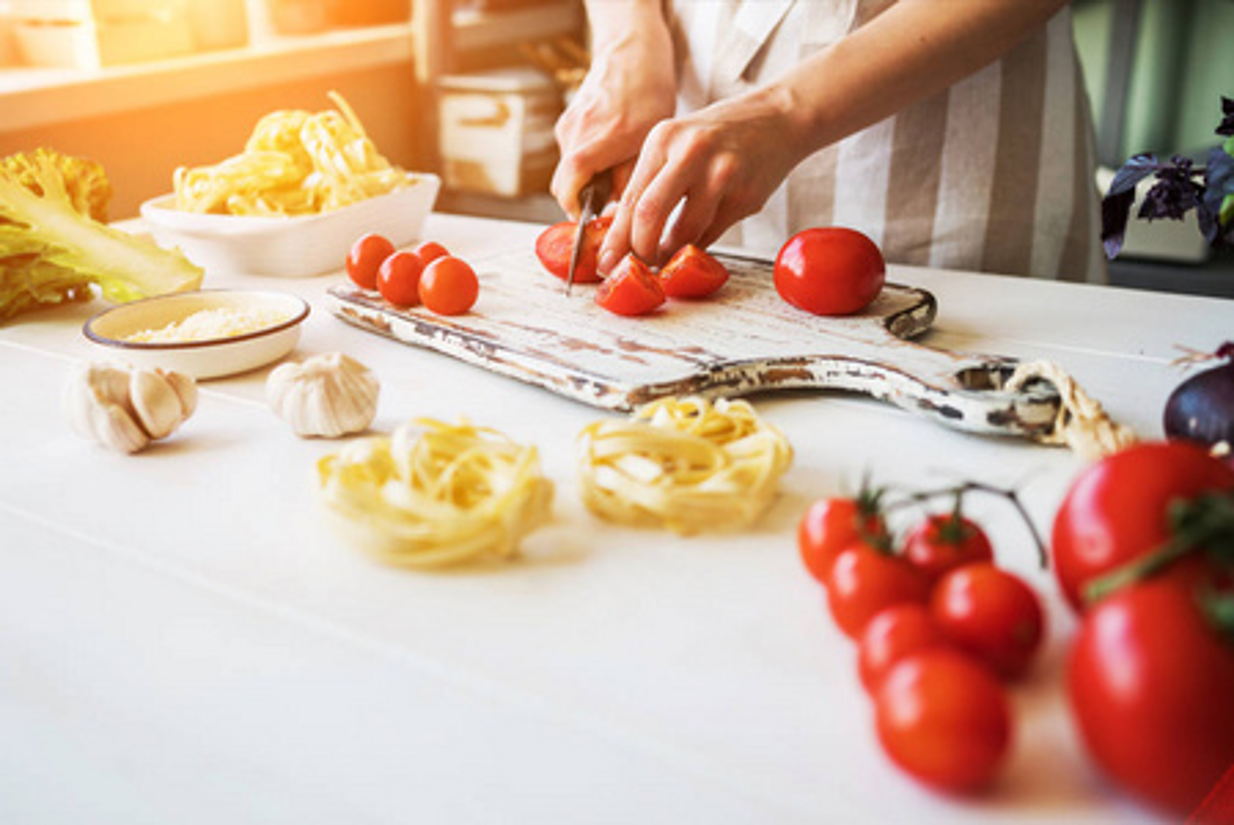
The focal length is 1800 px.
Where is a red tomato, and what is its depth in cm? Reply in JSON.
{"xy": [1155, 694], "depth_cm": 51.3}
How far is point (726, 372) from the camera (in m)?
0.769
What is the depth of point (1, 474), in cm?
71.9
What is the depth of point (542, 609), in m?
0.619
